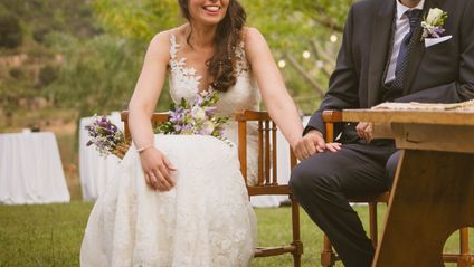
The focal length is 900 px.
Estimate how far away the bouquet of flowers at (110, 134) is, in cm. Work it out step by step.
Edges: (86, 143), (129, 143)
Physical size ≈ 23.2 cm
Size in pixels = 129 − 86 = 43 px
Distance from the camera = focal length × physical size / size in pixels = 900 × 23.2 / 43 = 485.6 cm
